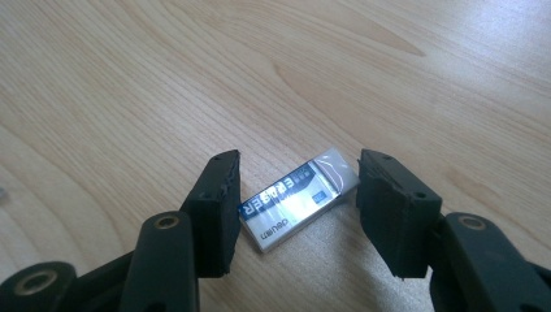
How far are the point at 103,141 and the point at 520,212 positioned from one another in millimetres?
174

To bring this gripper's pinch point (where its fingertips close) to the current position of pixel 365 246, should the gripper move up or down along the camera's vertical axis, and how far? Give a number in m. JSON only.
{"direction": "down", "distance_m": 0.027}

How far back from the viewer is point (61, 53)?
0.144m

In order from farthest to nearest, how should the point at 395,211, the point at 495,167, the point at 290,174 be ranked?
the point at 495,167
the point at 290,174
the point at 395,211

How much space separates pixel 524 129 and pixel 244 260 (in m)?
0.132

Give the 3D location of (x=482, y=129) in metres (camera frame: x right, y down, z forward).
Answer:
(0.092, -0.012, 0.124)

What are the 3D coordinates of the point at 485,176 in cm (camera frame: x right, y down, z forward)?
(8.7, 0.8, 11.5)

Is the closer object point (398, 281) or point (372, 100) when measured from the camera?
point (398, 281)

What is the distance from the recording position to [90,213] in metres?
0.111

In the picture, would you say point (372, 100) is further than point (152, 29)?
No

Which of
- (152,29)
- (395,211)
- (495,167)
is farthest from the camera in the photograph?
(152,29)

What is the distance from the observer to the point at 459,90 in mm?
133

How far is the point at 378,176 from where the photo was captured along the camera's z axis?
79mm

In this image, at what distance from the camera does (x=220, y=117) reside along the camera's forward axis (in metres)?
0.128

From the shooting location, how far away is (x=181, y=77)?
5.41 inches

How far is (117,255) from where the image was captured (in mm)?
104

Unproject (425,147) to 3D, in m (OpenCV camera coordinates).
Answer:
(0.065, -0.003, 0.121)

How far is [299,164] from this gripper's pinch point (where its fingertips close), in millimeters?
7

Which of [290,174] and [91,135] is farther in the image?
[91,135]

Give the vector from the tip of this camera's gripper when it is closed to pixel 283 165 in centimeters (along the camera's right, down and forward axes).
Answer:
(-0.5, -0.2, 0.5)

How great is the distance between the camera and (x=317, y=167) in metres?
0.094

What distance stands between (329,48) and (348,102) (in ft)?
0.109

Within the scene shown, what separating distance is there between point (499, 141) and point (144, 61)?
6.66 inches

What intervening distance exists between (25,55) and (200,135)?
0.351ft

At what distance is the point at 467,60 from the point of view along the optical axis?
140mm

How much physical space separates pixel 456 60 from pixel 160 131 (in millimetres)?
147

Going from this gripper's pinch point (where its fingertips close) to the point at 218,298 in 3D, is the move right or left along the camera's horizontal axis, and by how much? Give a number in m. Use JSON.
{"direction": "left", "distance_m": 0.028}
